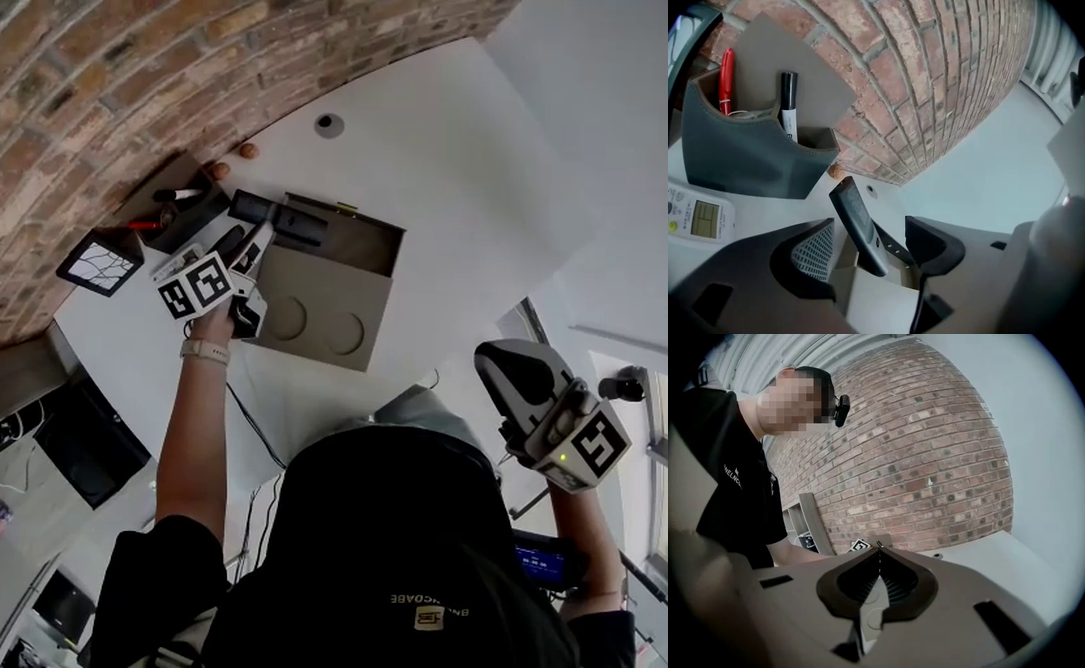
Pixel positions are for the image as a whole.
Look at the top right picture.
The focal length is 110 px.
Prompt: I'd like to know which is nearer the camera: the black marker at pixel (788, 103) or the small brown ball at pixel (835, 172).
Response: black marker

Prompt: I'd like to know which is nearer the camera: the point at (843, 126) or the point at (793, 142).
Response: point at (793, 142)

Prompt: I'd like to know which is nearer the camera: the point at (900, 142) or the point at (900, 256).
Response: point at (900, 256)

